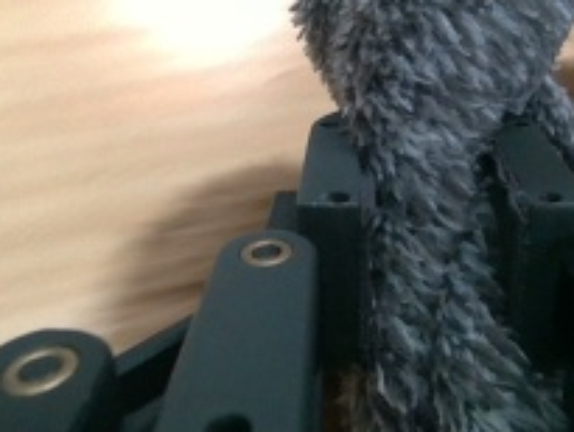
depth from camera for the spot at x=312, y=298
70 mm
How far is the cloth seen at x=446, y=46 located from the spot at x=340, y=340?
48 mm
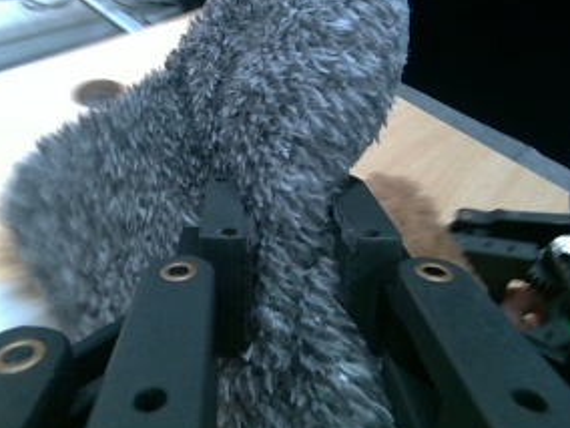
depth from camera for the grey fabric seen at x=271, y=123
98 mm
How far is the spot at x=400, y=356 located from the grey fabric seen at x=271, y=123?
55 mm
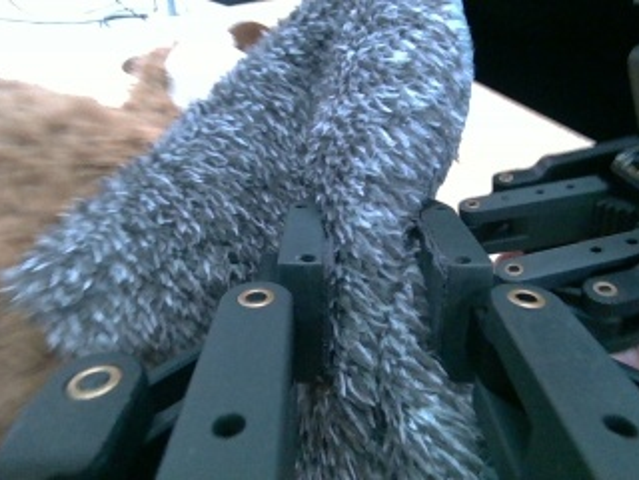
depth from camera for the spot at x=380, y=333
85 mm
How far is the spot at x=426, y=63 located from the grey cloth seen at x=316, y=141?
31 mm
